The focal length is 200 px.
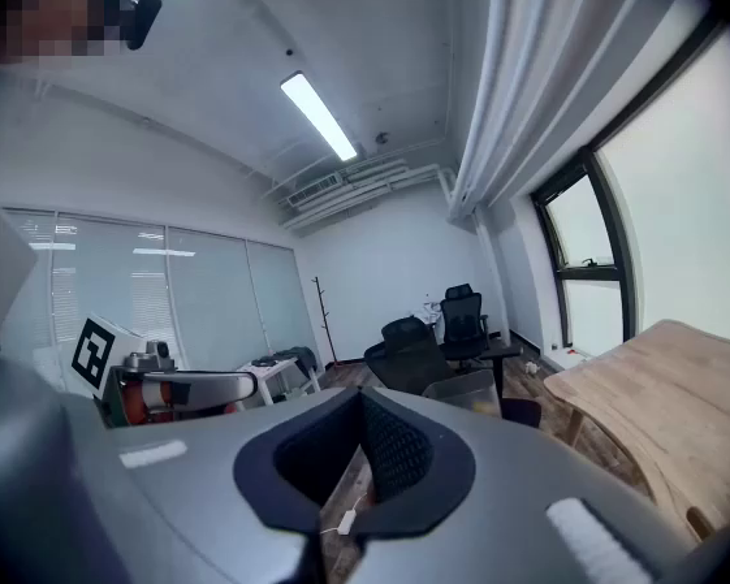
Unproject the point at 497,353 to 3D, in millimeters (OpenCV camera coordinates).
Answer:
(706, 326, 914)

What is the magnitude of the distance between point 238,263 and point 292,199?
129.2 centimetres

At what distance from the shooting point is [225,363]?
177.4 cm

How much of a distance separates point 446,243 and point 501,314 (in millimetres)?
1296

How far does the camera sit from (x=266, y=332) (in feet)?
7.992

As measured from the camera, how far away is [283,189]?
318.1 cm

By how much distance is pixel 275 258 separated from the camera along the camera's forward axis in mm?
2937

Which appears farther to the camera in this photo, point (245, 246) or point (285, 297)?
point (285, 297)

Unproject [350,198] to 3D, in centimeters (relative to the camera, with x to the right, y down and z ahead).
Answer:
(-22.3, -147.6, 292.0)

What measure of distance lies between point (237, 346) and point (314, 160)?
105.57 inches

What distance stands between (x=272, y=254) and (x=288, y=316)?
1.016 metres

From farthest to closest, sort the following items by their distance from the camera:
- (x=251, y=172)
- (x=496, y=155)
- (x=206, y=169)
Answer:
(x=251, y=172) > (x=206, y=169) > (x=496, y=155)

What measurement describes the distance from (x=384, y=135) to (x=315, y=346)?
3.340 meters

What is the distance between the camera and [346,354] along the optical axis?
3.376 metres

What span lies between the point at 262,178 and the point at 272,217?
2.406 feet

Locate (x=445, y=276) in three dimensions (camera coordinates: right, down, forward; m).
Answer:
(1.230, -0.237, 2.879)

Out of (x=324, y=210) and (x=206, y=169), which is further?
(x=324, y=210)

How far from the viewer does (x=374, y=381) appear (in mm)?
2590

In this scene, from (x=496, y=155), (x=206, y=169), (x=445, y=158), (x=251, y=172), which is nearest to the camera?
(x=496, y=155)

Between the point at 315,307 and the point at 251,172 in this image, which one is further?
the point at 315,307

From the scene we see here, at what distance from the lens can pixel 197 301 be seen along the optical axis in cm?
163.6

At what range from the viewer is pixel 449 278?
2861 mm

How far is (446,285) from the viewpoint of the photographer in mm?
2875
